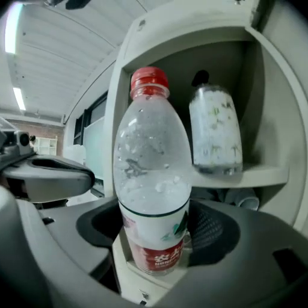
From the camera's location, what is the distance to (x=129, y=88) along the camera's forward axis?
15.7 cm

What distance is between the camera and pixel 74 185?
0.250 feet

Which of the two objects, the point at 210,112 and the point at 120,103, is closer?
the point at 210,112

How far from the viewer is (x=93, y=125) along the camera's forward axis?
1795 mm

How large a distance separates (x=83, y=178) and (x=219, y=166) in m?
0.156

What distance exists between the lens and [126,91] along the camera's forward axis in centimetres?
15.3

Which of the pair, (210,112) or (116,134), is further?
(116,134)

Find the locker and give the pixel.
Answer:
(274,120)

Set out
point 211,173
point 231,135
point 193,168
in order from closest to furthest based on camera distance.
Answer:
point 231,135 → point 211,173 → point 193,168

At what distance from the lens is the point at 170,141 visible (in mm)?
52

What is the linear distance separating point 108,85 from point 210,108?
6.854 ft

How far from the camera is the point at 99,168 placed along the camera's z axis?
1.551 m

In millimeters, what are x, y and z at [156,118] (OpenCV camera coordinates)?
(1, -21, 51)

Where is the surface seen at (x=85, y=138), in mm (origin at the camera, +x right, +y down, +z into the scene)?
(-1797, -415, 2050)

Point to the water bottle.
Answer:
(153, 175)

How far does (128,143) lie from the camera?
54mm

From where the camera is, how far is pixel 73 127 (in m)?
2.508

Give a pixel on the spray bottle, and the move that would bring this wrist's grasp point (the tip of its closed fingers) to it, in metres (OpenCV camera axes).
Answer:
(215, 129), offset (0.078, -0.081, -0.014)

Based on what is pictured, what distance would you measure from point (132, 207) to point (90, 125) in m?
2.542

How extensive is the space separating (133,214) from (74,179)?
7.5 cm
